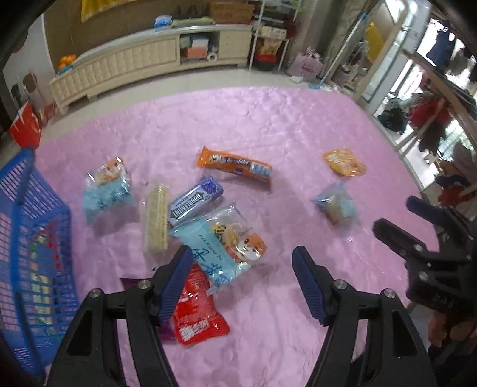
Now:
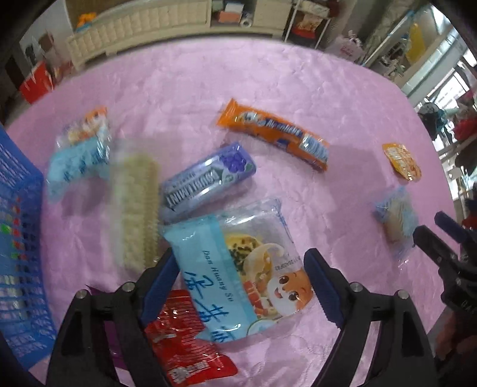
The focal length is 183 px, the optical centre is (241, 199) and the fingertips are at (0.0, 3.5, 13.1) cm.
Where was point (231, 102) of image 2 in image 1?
[204, 149]
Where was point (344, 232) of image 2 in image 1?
[291, 221]
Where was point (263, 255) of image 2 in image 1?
[231, 230]
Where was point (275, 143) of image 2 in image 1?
[234, 171]
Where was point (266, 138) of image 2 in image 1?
[228, 169]
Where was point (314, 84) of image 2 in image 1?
[263, 120]
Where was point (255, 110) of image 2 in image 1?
[218, 153]
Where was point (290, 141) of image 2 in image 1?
[243, 169]
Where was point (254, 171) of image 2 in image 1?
[222, 191]
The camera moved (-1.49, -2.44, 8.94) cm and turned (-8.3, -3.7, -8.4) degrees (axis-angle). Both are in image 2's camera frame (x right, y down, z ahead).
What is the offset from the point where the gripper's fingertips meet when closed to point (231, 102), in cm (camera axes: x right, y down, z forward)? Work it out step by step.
In image 1: (204, 149)
Lens distortion: too large to triangulate
Depth by eye ≈ 15.0 cm
Right of the camera ≈ -0.9 cm
Down from the camera ≈ -8.8 cm
Offset = (right, down, depth) - fingertips = (-0.9, -8.8, 15.0) - (0.0, 3.5, 13.1) = (-0.9, -12.3, 1.9) cm
Between the fingers? no
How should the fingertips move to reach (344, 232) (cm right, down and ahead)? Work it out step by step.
In image 1: (291, 221)
Lens distortion: too large to triangulate
Depth by eye ≈ 14.6 cm
Right of the camera ≈ 9.4 cm
Down from the camera ≈ 3.0 cm
Offset = (right, down, depth) - fingertips = (9.4, 3.0, 14.6) - (0.0, 3.5, 13.1) = (9.4, -0.5, 1.5) cm
Between the fingers? no
